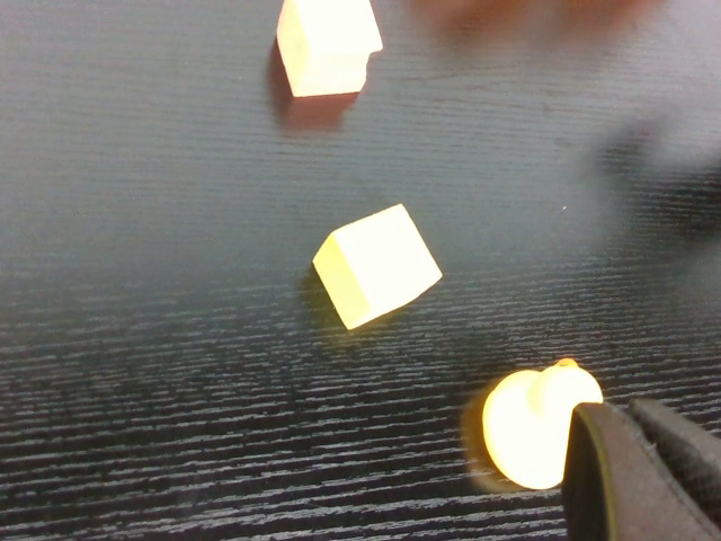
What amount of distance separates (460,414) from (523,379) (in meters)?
0.03

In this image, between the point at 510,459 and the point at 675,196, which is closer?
the point at 510,459

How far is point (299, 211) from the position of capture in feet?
1.06

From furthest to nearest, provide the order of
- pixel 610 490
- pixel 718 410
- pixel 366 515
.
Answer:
pixel 718 410, pixel 366 515, pixel 610 490

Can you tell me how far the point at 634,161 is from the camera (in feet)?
1.31

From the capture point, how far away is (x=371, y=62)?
1.206 feet

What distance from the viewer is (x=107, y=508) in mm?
254

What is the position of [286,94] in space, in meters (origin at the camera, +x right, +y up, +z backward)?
(-0.035, 0.094, -0.344)

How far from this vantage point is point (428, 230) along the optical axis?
341 mm

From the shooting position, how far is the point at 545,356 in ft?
1.10

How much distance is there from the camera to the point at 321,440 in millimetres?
287

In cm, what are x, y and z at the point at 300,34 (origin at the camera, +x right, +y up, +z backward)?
(-2.6, 11.4, -31.8)

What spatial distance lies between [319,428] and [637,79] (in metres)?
0.30

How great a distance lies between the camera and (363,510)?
0.28m

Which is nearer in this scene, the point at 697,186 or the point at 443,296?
the point at 443,296

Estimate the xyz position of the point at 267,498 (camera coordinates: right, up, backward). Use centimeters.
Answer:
(-3.5, -8.7, -27.2)

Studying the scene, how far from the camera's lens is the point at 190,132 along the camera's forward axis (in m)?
0.32

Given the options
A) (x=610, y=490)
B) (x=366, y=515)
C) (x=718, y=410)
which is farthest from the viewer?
(x=718, y=410)

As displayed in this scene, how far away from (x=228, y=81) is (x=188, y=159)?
0.05m

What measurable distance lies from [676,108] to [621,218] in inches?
3.85

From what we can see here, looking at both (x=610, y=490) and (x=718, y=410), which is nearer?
(x=610, y=490)

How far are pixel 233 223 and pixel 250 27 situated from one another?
112mm

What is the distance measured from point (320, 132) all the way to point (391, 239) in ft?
0.28
